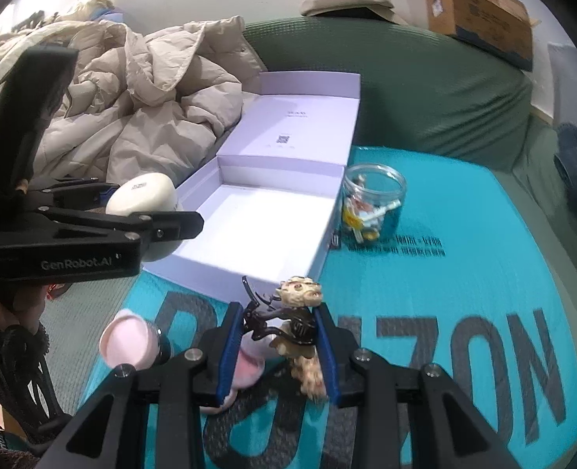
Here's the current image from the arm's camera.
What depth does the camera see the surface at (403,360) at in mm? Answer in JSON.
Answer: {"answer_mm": 185}
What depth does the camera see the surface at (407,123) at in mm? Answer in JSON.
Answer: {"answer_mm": 488}
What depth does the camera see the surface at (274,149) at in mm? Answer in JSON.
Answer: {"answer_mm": 372}
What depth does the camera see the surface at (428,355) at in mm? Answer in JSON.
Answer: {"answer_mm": 184}
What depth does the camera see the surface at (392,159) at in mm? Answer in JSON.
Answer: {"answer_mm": 454}
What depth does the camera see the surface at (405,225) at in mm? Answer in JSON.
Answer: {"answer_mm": 317}
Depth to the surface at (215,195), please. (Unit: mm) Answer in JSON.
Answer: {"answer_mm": 397}
